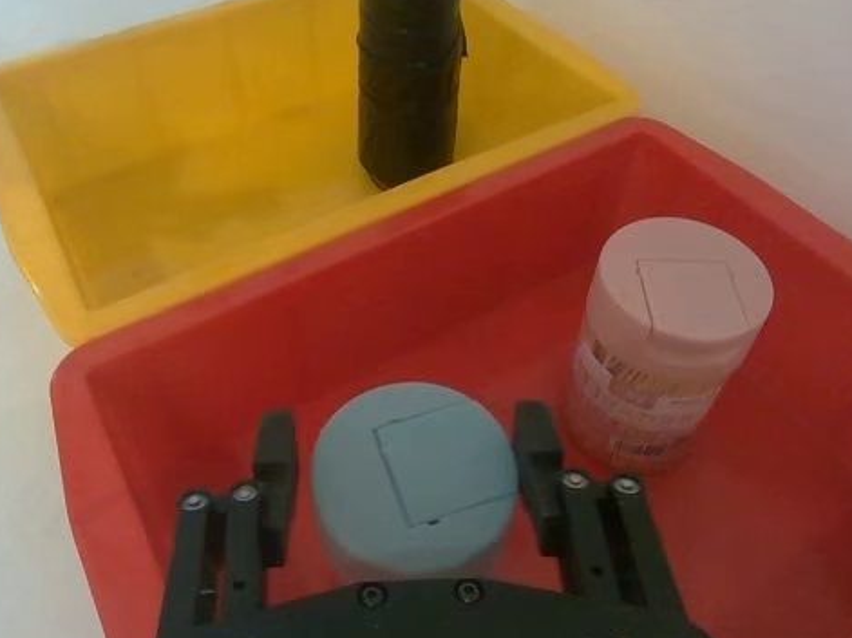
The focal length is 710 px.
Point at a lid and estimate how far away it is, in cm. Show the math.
Location: (681, 290)
Opposite edges: (597, 270), (770, 308)
Apparent span = √((770 − 597)² + (308 − 270)²) = 177 px
Physical span ≈ 4.8 cm
Depth = focal length × physical span / apparent span = 710 × 4.8 / 177 = 19.3 cm
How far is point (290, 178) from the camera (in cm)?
36.5
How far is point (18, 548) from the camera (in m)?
0.244
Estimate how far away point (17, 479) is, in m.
0.260
